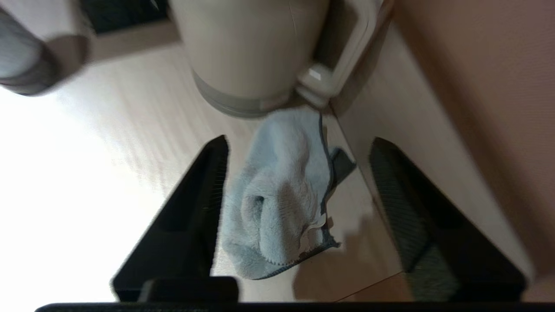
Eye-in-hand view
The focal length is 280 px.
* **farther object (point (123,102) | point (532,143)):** point (123,102)
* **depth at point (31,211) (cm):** 30.5
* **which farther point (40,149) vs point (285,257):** point (40,149)
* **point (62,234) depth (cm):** 30.0
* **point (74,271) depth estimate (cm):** 28.9
